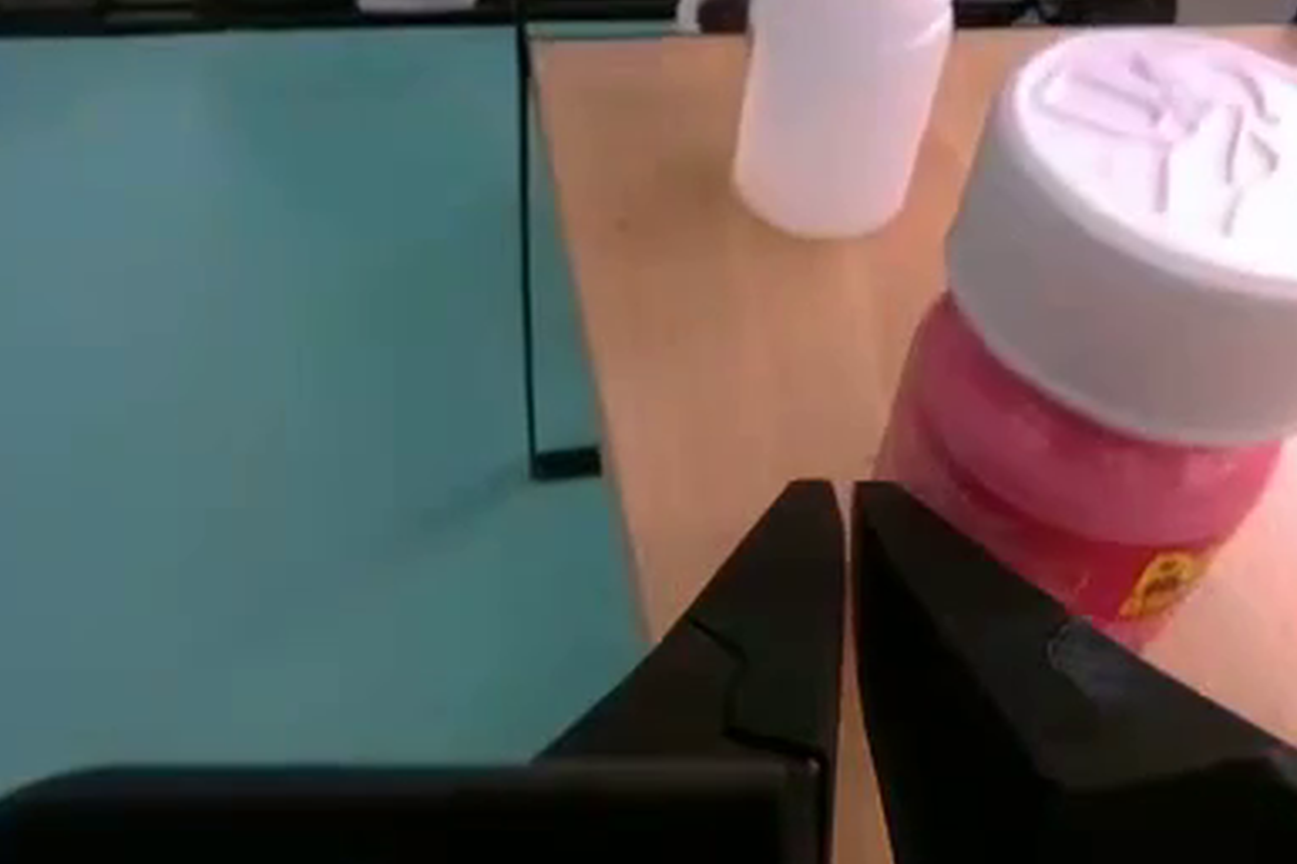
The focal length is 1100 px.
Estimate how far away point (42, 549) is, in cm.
29.4
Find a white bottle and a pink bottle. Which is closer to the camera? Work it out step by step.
White bottle: pixel (848, 35), depth ≈ 16.6 cm
Pink bottle: pixel (1140, 358), depth ≈ 9.8 cm
Compare the depths: 9.8 < 16.6
Answer: pink bottle
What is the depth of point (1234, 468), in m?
0.11
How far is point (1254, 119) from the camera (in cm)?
10.9
